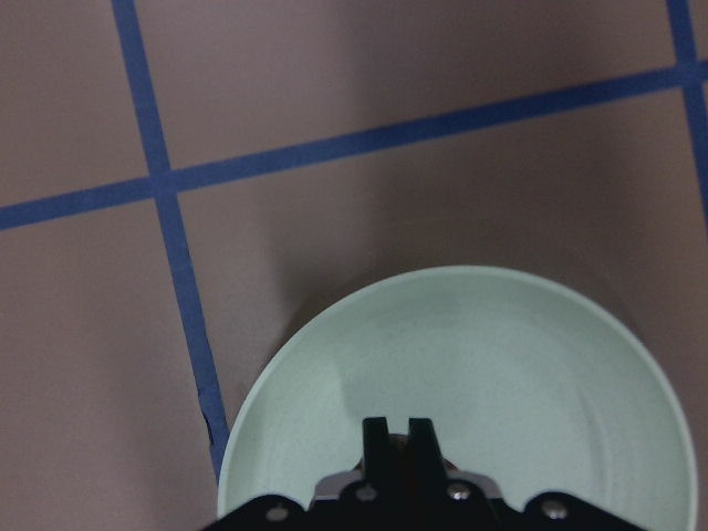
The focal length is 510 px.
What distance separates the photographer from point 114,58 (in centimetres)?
22.1

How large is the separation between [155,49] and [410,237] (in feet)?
0.453

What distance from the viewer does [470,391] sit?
22.9 centimetres

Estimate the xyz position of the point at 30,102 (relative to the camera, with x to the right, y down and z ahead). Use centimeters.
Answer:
(-14.3, -7.1, 22.1)

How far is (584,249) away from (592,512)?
14.8cm

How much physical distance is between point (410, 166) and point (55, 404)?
0.191 m

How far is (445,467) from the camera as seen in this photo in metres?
0.129

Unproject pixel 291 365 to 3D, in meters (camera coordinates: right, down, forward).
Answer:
(-0.027, 0.041, 0.209)

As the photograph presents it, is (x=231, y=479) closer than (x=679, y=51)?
Yes

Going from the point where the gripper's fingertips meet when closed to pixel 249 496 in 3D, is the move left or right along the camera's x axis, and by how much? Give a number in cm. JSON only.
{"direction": "left", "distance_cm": 5.8}

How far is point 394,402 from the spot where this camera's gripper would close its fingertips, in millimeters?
68

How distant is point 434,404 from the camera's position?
0.751 feet

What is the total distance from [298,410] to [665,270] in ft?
0.581

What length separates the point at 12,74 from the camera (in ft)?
0.724

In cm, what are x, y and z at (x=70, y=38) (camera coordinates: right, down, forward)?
(-12.5, -9.8, 22.0)

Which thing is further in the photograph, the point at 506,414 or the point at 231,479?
the point at 506,414

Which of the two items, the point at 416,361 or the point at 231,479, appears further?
the point at 416,361

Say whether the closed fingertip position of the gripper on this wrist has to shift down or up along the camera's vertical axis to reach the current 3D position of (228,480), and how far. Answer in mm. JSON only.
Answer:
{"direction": "down", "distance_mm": 28}

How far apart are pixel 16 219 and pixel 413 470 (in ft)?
0.665

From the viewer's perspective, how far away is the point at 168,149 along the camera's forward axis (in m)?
0.224

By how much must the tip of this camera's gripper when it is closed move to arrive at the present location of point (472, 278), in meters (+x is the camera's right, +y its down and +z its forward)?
(0.034, -0.053, 0.047)

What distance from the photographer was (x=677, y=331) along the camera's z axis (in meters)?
0.234

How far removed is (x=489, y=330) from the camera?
8.90 inches

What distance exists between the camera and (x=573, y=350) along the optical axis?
224 millimetres

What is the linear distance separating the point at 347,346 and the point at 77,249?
0.126 meters
